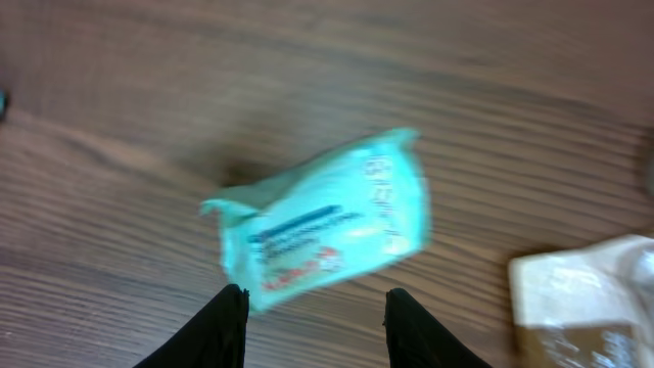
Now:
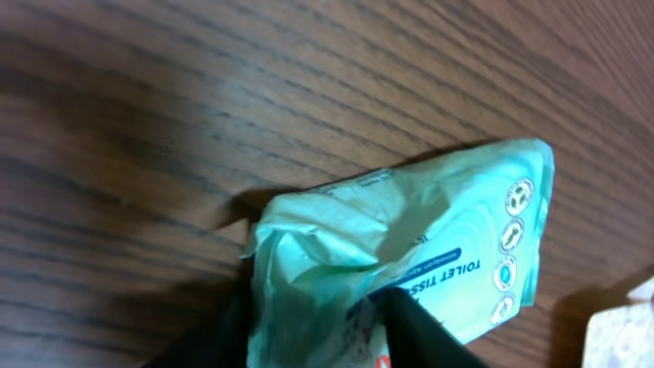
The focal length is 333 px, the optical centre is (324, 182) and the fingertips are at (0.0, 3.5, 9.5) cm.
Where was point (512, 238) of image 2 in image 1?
[380, 195]
